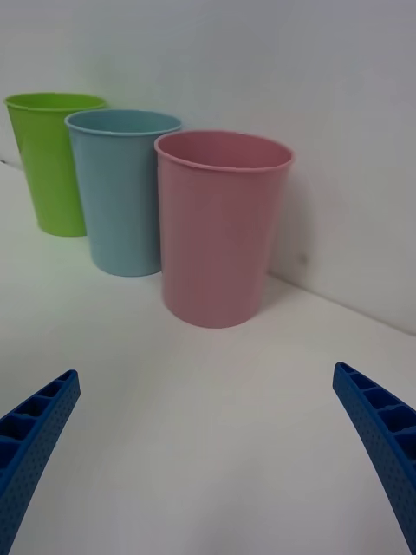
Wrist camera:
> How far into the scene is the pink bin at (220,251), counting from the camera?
~15.7 in
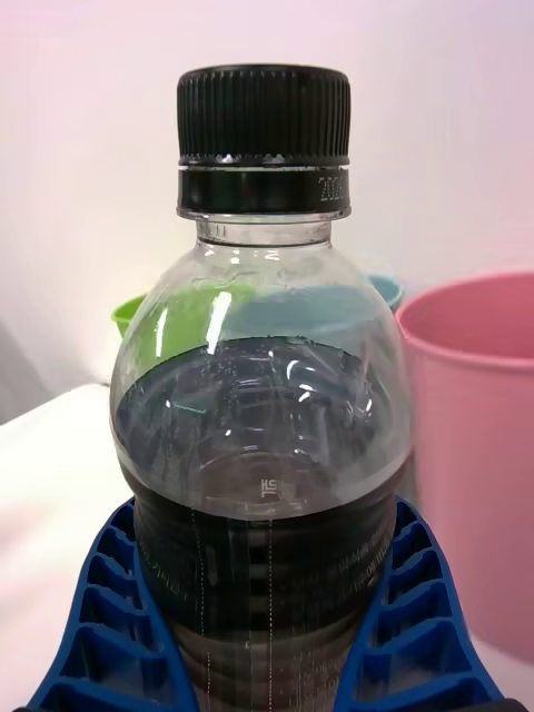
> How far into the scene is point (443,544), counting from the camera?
~11.6 in
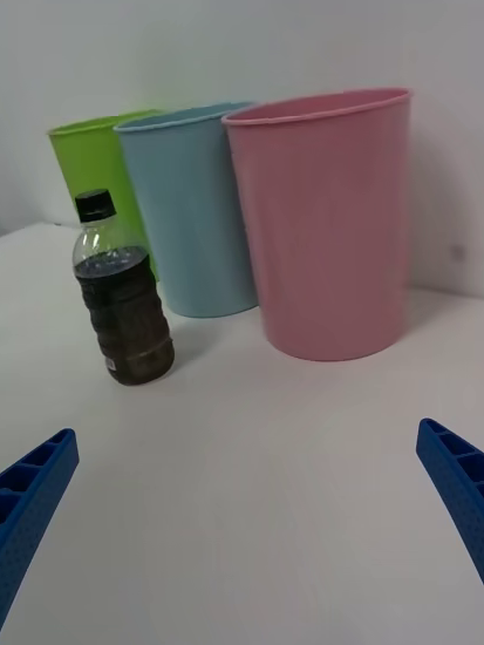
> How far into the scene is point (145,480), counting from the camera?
~13.7 in
